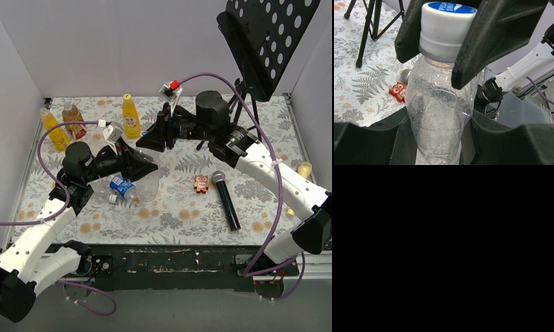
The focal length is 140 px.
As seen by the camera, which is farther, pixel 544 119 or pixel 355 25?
pixel 544 119

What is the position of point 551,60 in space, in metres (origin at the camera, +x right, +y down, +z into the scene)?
(0.313, -0.065, 0.379)

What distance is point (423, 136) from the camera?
0.088 meters

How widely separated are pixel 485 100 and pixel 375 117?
1.378 feet

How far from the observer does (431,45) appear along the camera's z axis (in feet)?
0.223

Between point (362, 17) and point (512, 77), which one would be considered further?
point (362, 17)

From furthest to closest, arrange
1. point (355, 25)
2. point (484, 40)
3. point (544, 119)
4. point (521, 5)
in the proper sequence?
point (544, 119)
point (355, 25)
point (521, 5)
point (484, 40)

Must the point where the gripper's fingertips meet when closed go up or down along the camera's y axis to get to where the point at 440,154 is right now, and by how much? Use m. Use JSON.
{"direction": "down", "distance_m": 0.032}

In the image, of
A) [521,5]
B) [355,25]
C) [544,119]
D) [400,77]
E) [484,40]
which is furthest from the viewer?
[544,119]

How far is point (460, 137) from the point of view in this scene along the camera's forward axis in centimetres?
9.4

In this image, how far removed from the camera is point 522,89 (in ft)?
2.638

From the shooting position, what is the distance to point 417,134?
0.092 meters

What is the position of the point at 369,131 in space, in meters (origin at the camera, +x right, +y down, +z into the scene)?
(-0.023, 0.016, 0.043)

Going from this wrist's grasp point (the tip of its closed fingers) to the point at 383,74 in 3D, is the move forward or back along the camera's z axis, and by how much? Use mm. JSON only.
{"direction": "forward", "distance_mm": 325}

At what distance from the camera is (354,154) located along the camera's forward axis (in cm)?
4.1

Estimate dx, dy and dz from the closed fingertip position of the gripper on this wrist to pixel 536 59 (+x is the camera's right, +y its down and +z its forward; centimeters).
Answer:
(28.5, -8.9, 24.8)

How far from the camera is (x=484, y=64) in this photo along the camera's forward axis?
0.073 m

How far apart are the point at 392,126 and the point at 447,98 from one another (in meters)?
0.033

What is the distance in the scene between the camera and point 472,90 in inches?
3.44

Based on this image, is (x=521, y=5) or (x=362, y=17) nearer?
(x=521, y=5)

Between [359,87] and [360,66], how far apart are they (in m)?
0.077

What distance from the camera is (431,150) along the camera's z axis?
0.094 meters

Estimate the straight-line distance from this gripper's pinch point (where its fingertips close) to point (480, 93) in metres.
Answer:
0.471

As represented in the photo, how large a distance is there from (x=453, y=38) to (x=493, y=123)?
0.053 m

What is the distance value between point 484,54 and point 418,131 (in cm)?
6.3

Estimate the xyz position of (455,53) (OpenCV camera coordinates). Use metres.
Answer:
(0.007, -0.015, 0.068)

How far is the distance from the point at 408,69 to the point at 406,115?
1.317 ft
